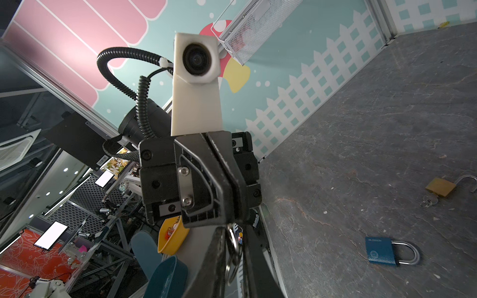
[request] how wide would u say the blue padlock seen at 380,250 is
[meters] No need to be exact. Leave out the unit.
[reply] 0.04
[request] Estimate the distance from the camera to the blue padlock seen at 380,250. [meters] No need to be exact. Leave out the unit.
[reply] 0.27
